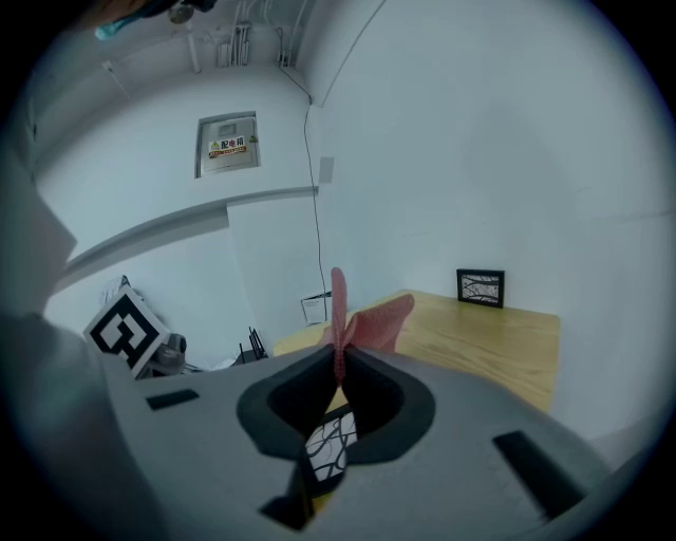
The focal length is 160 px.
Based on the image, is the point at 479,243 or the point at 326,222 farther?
the point at 326,222

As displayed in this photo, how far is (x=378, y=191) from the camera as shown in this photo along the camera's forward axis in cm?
68.6

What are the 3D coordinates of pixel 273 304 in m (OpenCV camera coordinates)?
(-0.459, 0.259, 1.040)

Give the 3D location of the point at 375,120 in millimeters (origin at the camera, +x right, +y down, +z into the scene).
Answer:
(161, -654, 552)

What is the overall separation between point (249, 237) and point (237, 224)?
122mm

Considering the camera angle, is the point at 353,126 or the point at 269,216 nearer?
the point at 353,126

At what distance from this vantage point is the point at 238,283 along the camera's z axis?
3.285ft

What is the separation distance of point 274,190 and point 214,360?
52.33 inches

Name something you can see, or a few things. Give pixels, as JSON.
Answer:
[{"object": "pink cloth", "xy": [364, 320]}]

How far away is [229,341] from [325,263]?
932mm

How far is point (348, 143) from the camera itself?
2.545ft

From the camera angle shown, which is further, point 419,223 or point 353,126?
point 353,126

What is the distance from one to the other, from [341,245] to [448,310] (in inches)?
33.41

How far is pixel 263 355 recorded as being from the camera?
3.082ft

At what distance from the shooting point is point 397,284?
2.383 feet

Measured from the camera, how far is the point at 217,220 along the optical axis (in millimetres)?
928

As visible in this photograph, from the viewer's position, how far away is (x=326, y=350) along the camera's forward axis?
3.66 inches

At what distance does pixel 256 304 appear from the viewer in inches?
39.32
